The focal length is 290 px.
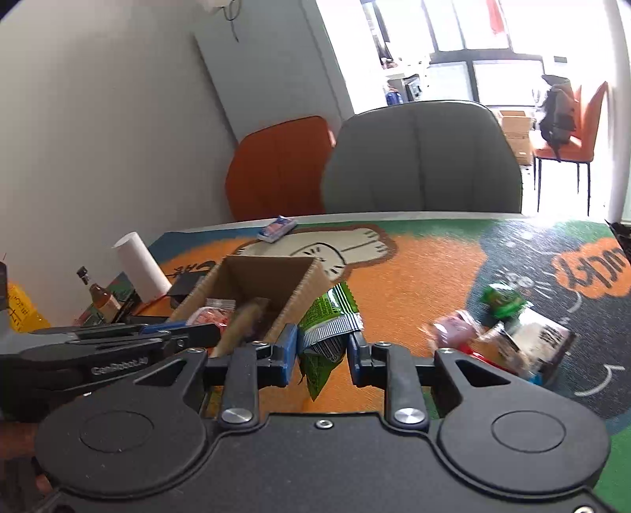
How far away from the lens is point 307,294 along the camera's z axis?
0.277 metres

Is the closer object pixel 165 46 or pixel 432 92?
pixel 165 46

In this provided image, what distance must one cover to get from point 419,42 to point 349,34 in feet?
6.888

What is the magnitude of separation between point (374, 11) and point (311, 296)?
3.152 meters

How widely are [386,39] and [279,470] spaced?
3255 mm

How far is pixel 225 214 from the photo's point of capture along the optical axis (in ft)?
3.666

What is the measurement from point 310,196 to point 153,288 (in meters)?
0.577

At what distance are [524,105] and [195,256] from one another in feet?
10.334

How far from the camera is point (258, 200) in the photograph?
1.009 metres

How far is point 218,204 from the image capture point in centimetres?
108.3

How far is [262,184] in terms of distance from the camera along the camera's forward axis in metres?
0.991

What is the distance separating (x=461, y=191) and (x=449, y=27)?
2658 millimetres

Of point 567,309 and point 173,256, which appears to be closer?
point 567,309

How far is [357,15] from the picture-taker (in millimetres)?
891

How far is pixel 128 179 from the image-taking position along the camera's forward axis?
2.484 ft

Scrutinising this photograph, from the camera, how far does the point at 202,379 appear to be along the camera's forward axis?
0.080 metres

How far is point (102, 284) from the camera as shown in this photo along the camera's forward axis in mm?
700

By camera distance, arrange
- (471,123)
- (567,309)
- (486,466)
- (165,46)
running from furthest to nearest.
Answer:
(165,46)
(471,123)
(567,309)
(486,466)

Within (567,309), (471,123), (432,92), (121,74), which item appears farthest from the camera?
(432,92)

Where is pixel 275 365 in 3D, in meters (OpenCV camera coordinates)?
(-0.017, 0.036, 0.096)

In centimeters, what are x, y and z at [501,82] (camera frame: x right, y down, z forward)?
(174.0, -175.1, 210.7)

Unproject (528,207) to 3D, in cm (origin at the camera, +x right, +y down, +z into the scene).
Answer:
(130.0, -34.1, 152.9)

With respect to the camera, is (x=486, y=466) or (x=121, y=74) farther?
(x=121, y=74)
